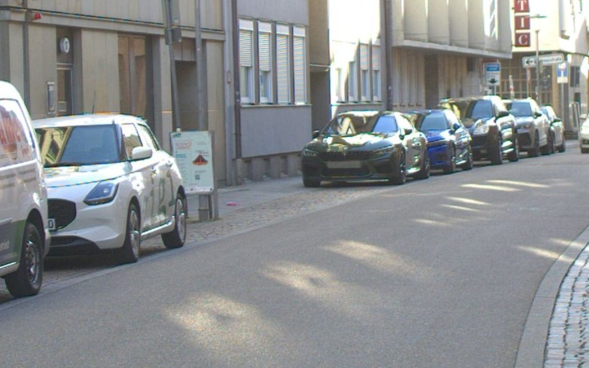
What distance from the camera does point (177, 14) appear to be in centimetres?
3718

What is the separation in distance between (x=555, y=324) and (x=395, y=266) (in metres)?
4.67

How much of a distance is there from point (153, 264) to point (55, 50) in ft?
32.5

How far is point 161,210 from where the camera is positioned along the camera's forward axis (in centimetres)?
2220

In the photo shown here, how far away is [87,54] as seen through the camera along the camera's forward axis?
108 ft

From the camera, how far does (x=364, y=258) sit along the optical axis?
68.0 feet

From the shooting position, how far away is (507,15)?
72.3 metres

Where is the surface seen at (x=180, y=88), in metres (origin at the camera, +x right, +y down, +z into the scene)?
(-1.91, -1.60, 37.46)

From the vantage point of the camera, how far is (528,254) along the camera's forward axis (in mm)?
21557

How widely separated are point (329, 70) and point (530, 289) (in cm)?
3107

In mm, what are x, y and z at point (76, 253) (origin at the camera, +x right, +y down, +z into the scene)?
(-2085, 663, 21353)

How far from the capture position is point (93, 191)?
21303 mm

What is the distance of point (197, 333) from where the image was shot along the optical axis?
14.7 m

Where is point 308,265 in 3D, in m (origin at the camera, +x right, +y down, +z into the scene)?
(0.13, 0.73, 20.36)

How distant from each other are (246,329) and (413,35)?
4379 centimetres

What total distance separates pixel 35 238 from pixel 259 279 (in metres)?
2.23

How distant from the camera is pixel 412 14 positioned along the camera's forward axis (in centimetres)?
5824

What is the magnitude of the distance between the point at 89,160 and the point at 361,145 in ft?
64.5
